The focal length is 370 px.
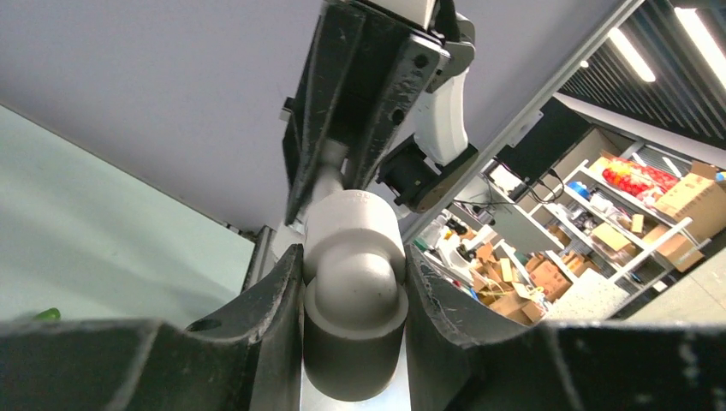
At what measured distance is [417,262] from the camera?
11.9cm

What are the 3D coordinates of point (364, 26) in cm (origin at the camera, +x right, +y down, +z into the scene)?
(-0.1, -10.0, 20.4)

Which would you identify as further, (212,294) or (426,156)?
(212,294)

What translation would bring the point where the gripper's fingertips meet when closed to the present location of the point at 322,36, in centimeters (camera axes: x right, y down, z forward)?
(-2.1, -10.9, 4.7)

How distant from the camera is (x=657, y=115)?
4.125m

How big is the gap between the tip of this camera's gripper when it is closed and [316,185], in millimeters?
69

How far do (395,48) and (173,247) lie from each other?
604 mm

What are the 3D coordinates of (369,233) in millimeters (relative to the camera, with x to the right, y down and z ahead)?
(1, 9, 121)

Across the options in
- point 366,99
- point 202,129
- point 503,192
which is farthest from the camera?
point 503,192

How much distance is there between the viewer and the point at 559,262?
440.4cm

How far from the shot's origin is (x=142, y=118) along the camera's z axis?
29.96 inches

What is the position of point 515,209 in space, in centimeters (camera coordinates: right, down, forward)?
(42.3, 0.8, 103.4)

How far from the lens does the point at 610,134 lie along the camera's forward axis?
4819 millimetres

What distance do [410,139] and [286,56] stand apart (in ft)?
1.151

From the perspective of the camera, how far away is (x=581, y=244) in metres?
4.463

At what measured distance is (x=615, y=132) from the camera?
185.65 inches

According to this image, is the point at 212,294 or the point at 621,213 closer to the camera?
the point at 212,294

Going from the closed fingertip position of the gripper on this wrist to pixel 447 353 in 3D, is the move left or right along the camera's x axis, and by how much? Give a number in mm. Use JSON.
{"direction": "right", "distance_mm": 17}

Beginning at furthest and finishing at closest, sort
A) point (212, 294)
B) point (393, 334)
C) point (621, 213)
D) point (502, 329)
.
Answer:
point (621, 213), point (212, 294), point (393, 334), point (502, 329)

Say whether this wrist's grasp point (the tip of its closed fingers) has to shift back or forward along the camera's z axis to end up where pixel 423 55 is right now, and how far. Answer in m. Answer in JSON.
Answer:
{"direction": "forward", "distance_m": 0.053}

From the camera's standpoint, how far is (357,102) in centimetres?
23.3

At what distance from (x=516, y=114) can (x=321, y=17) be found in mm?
732

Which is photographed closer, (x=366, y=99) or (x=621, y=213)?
(x=366, y=99)

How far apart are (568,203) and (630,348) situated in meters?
5.485

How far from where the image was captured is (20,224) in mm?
508

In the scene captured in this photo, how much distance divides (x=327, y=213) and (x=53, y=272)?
54.7 cm

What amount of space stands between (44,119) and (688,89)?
4.589 metres
